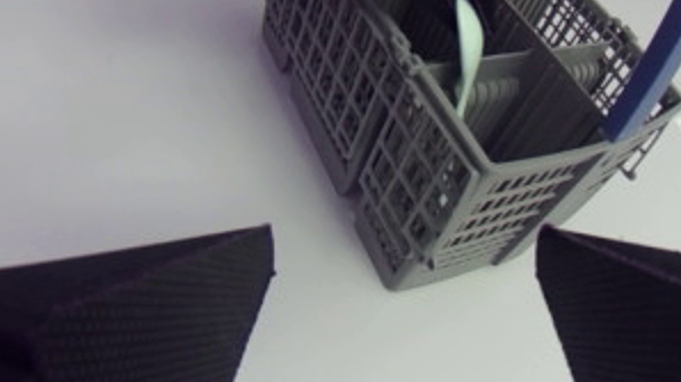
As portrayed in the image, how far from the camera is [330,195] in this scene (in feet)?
0.965

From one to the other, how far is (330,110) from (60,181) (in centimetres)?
15.5

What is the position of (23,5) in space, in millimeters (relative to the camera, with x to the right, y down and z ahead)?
(-241, -124, 318)

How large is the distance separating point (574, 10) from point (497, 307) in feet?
0.585

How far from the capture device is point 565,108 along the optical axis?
22.0cm

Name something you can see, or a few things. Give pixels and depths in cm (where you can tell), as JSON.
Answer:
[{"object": "grey plastic mesh basket", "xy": [433, 186]}, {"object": "pale-green utensil", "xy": [469, 58], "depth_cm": 20.0}]

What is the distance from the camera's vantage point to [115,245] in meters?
0.247

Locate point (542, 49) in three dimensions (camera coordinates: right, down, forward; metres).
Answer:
(0.093, -0.064, 0.220)

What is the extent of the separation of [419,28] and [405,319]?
0.524ft

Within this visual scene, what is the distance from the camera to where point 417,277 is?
255 millimetres

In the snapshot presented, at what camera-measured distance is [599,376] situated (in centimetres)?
7.6

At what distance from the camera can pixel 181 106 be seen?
1.001 feet

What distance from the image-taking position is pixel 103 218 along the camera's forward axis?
0.831ft

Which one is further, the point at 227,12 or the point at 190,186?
the point at 227,12

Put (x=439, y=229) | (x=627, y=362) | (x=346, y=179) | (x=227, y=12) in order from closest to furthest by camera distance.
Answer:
(x=627, y=362), (x=439, y=229), (x=346, y=179), (x=227, y=12)

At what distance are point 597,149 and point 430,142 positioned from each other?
68 millimetres

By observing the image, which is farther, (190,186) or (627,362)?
(190,186)

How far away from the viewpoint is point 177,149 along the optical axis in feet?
0.944
